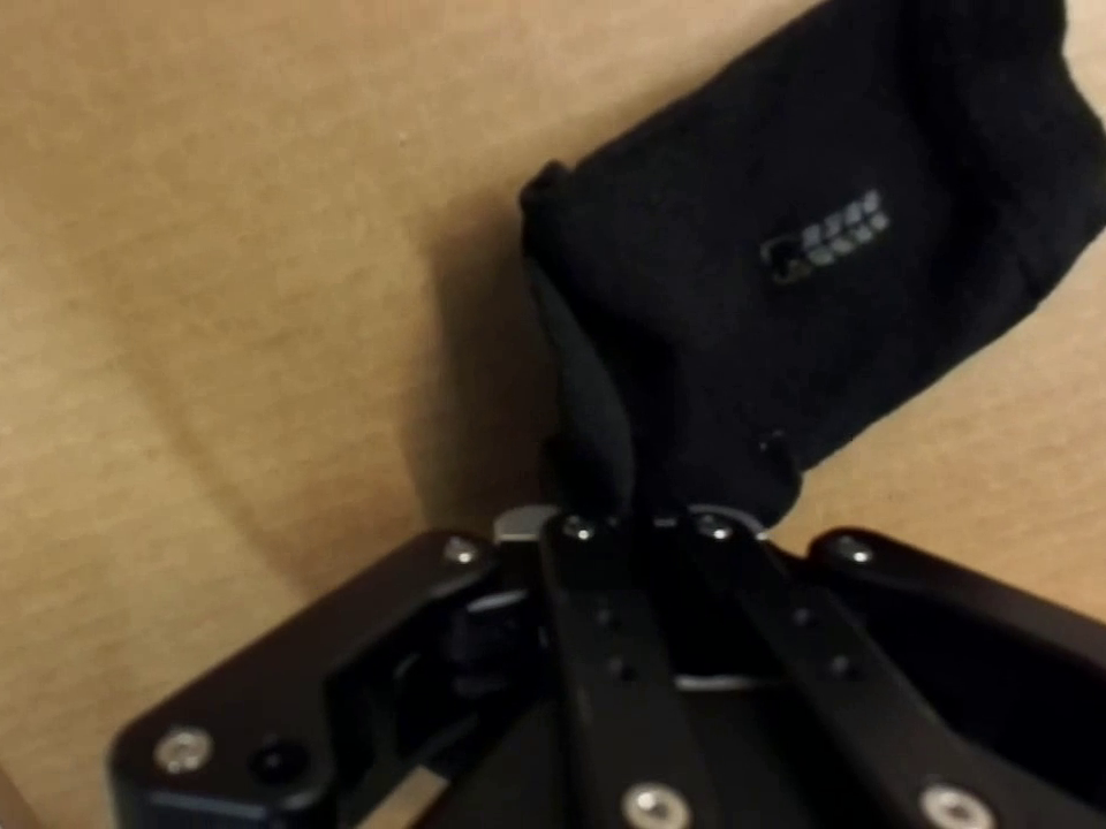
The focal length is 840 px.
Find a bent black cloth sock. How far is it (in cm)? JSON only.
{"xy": [823, 228], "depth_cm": 15.1}
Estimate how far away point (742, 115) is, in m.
0.147
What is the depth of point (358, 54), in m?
0.148
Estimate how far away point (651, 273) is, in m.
0.148
